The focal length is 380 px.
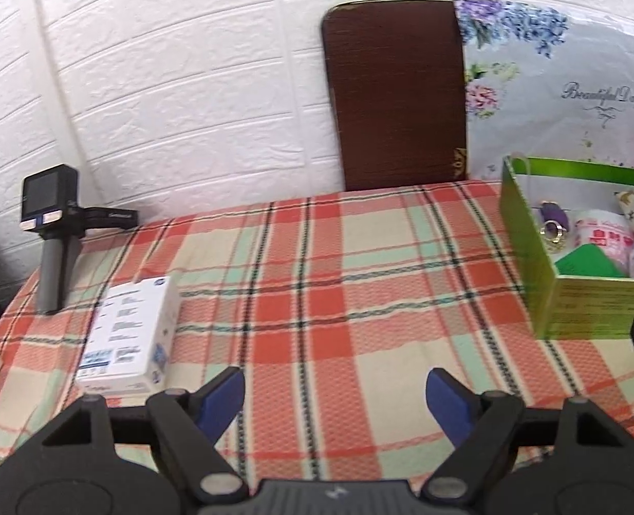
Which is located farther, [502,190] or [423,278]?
[502,190]

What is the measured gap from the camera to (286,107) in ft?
1.514

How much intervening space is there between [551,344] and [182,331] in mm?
316

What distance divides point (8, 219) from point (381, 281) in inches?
25.11

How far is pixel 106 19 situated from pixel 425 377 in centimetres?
54.0

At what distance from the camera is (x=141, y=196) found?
0.521 meters

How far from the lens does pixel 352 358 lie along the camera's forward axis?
0.934 feet

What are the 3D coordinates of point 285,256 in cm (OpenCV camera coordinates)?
(-3.3, -0.1, 40.2)

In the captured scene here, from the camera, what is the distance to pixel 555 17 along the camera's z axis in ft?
1.172

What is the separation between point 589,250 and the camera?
279 mm

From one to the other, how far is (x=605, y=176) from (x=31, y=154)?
31.06 inches

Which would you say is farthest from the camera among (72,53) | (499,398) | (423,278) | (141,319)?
(72,53)

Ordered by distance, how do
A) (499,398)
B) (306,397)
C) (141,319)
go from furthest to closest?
(141,319) → (306,397) → (499,398)

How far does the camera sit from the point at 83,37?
376 millimetres

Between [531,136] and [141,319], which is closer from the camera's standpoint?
[141,319]

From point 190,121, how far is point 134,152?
3.79 inches

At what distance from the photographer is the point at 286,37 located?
0.409 meters

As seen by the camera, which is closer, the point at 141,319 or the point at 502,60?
the point at 141,319

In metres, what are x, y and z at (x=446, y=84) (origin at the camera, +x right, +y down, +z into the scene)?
(0.157, -0.217, 0.424)

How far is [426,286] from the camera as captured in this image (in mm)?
332

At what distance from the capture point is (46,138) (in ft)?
1.467

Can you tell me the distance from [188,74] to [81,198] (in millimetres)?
245

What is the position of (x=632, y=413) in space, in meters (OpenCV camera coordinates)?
(0.228, 0.108, 0.190)
